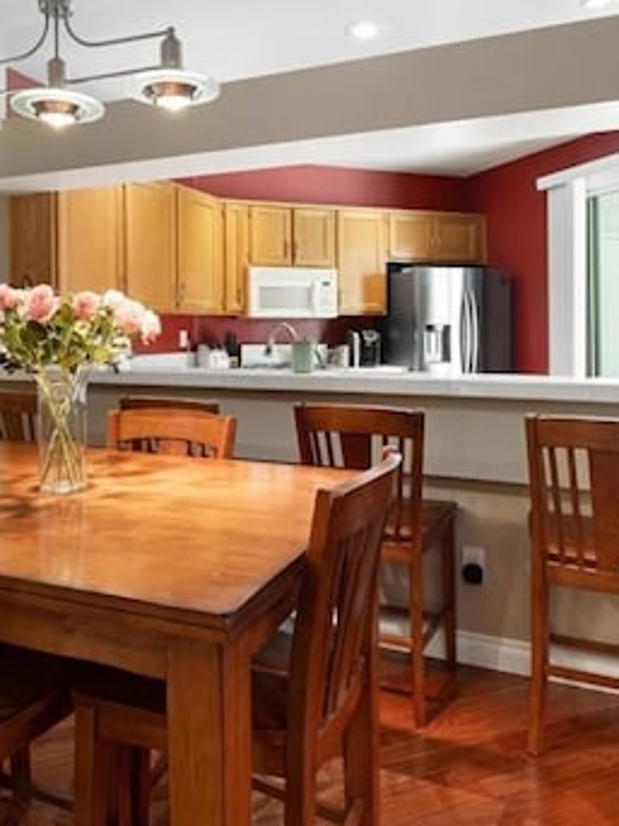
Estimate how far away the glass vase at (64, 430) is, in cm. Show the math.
Edge pixels: (57, 366), (62, 495)
Real size ≈ 34.4 cm
Apparent size = √((62 - 57)² + (495 - 366)²) = 129 px
Focal length ≈ 730 px
Distance from the camera = focal length · real size / apparent size = 730 · 34.4 / 129 = 194.7 cm
